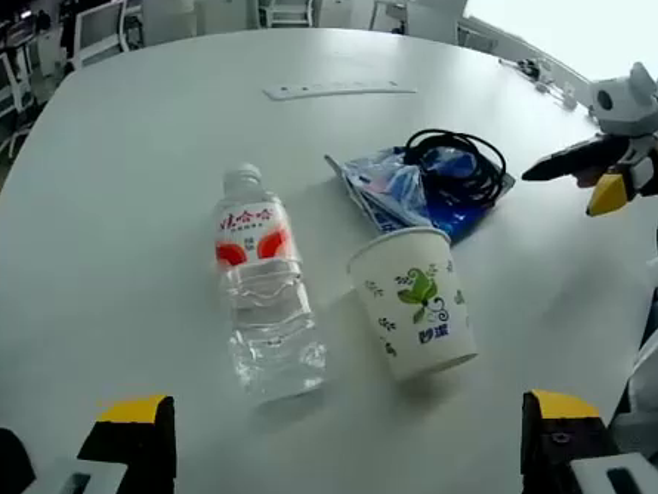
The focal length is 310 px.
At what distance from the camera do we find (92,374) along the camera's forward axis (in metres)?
0.16

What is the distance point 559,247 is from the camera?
1.005 ft

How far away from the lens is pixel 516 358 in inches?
8.15

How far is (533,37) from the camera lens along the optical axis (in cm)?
169.5

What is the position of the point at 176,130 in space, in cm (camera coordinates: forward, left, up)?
(35.5, 20.0, 15.3)

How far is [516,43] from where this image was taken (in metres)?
1.81

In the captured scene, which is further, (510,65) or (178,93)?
(510,65)

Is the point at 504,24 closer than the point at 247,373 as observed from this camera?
No

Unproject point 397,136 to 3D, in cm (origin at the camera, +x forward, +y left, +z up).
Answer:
(40.3, -9.1, 15.2)

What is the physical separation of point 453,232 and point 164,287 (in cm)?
24.4

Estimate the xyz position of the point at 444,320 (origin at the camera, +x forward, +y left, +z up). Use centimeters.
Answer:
(15.9, -6.3, -4.0)

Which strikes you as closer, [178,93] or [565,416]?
[565,416]

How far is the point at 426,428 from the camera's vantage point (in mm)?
169

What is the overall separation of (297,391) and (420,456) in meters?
0.09

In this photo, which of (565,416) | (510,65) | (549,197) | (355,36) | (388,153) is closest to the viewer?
(565,416)

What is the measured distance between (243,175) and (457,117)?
43.9cm

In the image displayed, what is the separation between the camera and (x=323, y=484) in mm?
141

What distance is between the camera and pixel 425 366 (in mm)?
153

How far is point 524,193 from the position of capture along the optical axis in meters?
0.37

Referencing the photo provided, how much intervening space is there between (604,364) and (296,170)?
38.3 centimetres

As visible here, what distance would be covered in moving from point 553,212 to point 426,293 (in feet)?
1.09

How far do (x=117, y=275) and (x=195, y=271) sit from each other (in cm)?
7.1

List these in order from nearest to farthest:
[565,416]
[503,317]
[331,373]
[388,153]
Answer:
[565,416], [331,373], [503,317], [388,153]
